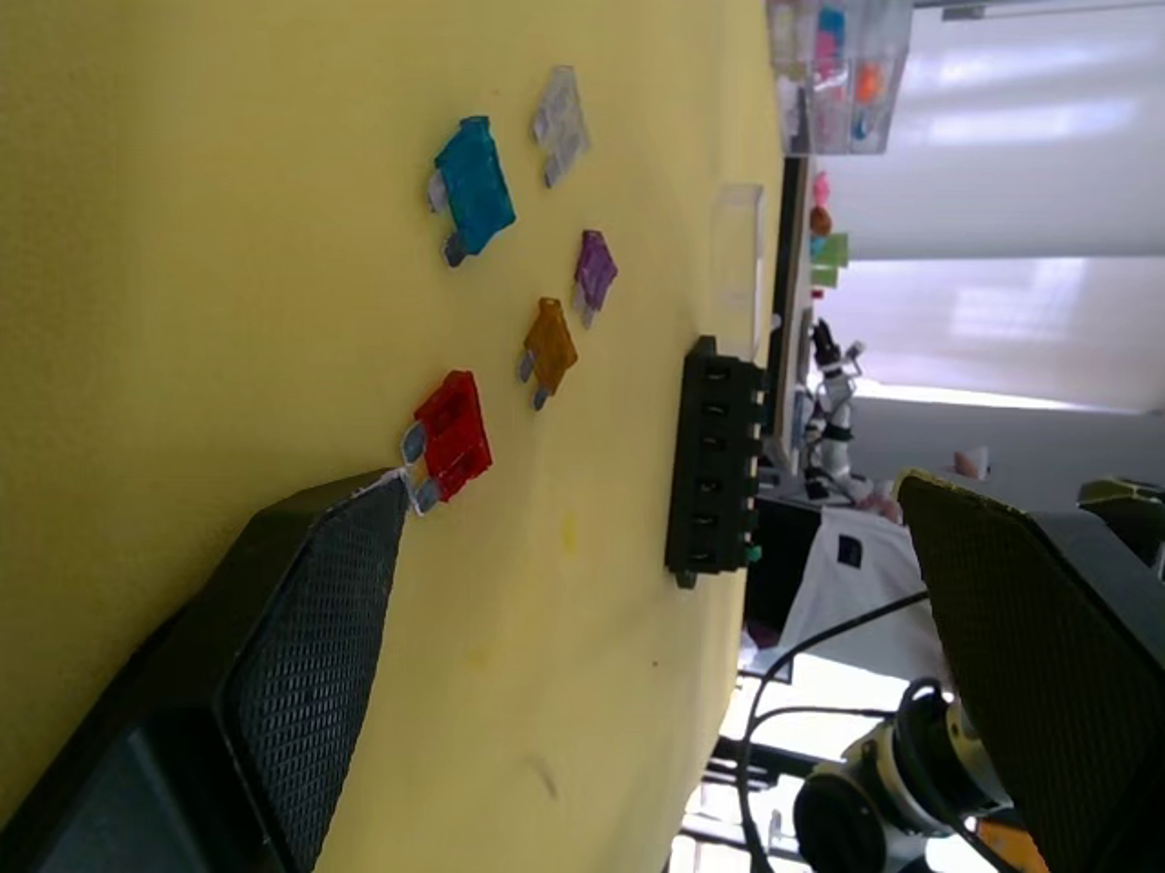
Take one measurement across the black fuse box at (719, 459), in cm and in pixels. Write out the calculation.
Actual size ≈ 9.4 cm
Edge pixels: (708, 574), (730, 355)
Apparent size = √((730 − 708)² + (574 − 355)²) = 220 px
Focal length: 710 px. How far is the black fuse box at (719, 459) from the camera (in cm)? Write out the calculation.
Distance = focal length × actual size / apparent size = 710 × 9.4 / 220 = 30.3 cm
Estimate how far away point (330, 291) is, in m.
0.091
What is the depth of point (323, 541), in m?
0.072
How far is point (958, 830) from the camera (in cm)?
37.2
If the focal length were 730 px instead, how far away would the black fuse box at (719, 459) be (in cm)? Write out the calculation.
Distance = focal length × actual size / apparent size = 730 × 9.4 / 220 = 31.2 cm
